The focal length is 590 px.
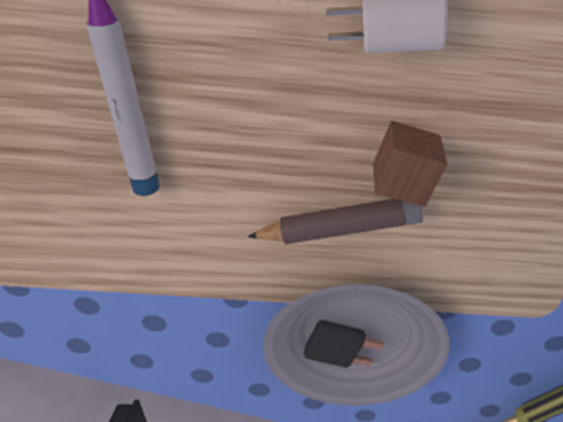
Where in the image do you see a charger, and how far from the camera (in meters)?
(398, 19), 0.280 meters

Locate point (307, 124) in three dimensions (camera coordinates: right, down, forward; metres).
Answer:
(0.015, -0.050, 0.350)

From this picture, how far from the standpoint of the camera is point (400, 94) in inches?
13.07

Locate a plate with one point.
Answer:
(379, 320)

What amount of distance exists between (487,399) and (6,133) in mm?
422

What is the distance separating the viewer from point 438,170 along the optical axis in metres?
0.323

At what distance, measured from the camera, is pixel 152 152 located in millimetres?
372

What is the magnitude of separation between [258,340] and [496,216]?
21.1 centimetres

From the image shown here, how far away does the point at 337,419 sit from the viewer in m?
0.533

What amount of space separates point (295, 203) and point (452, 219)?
10.5 cm

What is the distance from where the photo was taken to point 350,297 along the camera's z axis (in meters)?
0.424

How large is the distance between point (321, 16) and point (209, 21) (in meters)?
0.059

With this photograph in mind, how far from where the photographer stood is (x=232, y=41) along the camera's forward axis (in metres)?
0.324

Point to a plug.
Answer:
(339, 345)

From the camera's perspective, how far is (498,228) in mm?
384

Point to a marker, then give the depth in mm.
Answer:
[342, 221], 371 mm

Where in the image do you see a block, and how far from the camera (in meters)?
(409, 164), 0.323 meters

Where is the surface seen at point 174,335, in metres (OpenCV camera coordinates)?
(-0.083, 0.098, 0.476)

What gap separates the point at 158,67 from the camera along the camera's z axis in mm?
337
